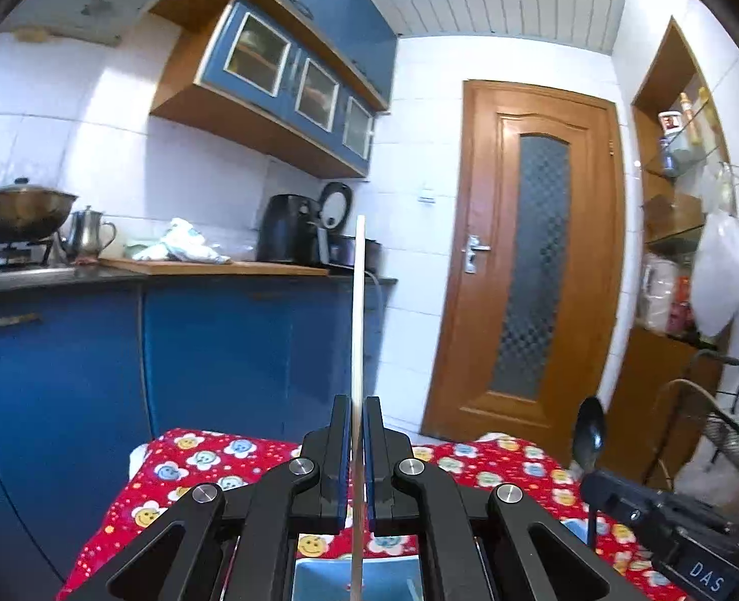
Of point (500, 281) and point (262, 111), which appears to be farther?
point (500, 281)

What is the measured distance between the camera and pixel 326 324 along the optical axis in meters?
1.077

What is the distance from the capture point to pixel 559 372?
125.8 cm

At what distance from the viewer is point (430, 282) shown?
150.7cm

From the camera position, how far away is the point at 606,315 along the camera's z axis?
3.768ft

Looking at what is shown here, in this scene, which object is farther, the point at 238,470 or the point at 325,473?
the point at 238,470

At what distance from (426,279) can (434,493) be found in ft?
4.859

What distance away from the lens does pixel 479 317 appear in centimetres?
139.8

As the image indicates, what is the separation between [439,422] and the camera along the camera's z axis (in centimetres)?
148.0

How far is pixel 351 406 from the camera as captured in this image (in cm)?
11.1

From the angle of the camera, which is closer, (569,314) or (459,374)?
(569,314)

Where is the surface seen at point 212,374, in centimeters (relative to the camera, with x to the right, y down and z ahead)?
(-36.1, 16.6, 64.2)

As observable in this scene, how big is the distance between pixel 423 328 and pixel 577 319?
2.508 ft

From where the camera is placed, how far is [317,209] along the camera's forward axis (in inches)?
47.84

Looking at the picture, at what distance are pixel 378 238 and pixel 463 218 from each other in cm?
45.3

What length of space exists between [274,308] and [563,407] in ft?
4.474

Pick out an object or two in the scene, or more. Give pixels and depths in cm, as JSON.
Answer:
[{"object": "chopstick", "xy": [358, 357], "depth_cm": 12.8}, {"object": "blue box", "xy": [393, 589], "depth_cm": 12.0}]

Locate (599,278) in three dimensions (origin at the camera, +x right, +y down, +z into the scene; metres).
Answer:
(1.065, -0.124, 1.161)
